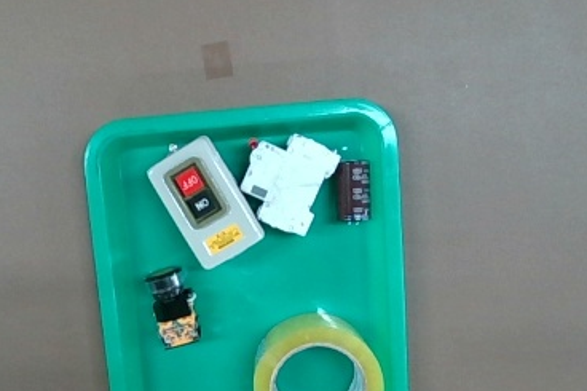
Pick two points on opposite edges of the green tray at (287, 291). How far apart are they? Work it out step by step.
Actual size ≈ 26.6 cm
Opposite edges: (99, 304), (404, 284)
Size in the image = √((404 − 99)² + (304 − 284)²) = 306 px
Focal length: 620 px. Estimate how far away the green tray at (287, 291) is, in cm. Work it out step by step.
Distance = focal length × actual size ÷ size in the image = 620 × 26.6 ÷ 306 = 53.9 cm
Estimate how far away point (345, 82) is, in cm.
52.9
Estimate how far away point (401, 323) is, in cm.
54.5
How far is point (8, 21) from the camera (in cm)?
53.1
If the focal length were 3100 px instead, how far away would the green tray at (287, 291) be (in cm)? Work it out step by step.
Distance = focal length × actual size ÷ size in the image = 3100 × 26.6 ÷ 306 = 269.5 cm
